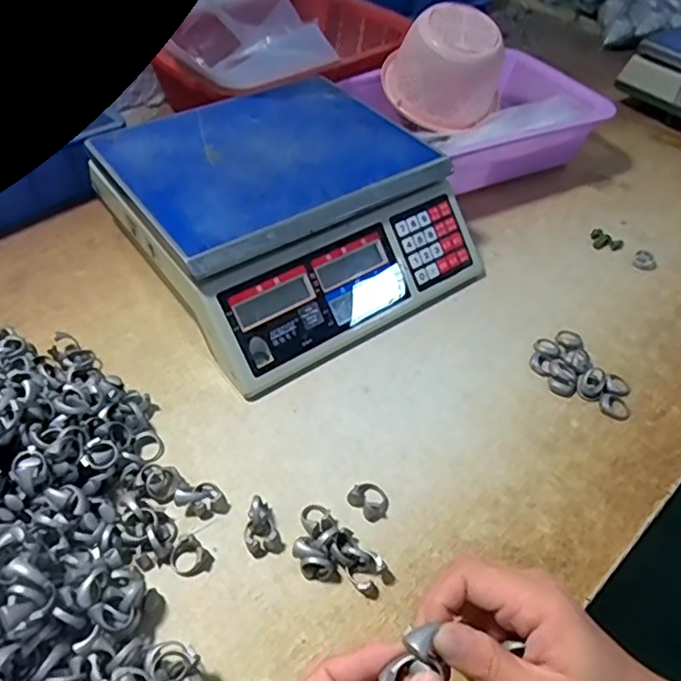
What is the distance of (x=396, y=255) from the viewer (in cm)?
55.9

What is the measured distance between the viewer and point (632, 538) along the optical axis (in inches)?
16.55

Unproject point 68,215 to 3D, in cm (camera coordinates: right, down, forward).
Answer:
(-30.6, -14.0, 66.2)

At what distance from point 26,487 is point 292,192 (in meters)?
0.31

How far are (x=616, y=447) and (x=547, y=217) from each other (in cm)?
31.4

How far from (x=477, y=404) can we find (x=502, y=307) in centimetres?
13.1

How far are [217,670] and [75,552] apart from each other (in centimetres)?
11.4

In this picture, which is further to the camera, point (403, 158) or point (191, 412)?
point (403, 158)

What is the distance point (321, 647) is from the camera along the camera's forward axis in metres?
0.36

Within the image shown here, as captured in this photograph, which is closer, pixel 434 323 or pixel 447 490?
pixel 447 490

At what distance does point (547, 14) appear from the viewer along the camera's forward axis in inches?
43.37

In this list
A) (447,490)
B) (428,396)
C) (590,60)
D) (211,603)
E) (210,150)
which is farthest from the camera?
(590,60)

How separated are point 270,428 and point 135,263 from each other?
24.6 centimetres

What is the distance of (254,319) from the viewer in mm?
490

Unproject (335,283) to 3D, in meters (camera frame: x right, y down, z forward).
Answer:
(-0.004, -0.051, 0.525)

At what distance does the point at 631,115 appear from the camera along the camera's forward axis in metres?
0.87

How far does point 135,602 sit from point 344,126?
46.6cm

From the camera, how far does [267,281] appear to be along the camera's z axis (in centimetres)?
49.4

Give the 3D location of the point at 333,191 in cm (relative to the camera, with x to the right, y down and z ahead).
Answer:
(-0.6, -13.2, 52.0)

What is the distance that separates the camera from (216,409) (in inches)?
19.11

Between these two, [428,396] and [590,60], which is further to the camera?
[590,60]

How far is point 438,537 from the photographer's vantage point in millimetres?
414

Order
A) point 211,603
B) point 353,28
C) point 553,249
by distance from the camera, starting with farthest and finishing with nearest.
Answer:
point 353,28, point 553,249, point 211,603
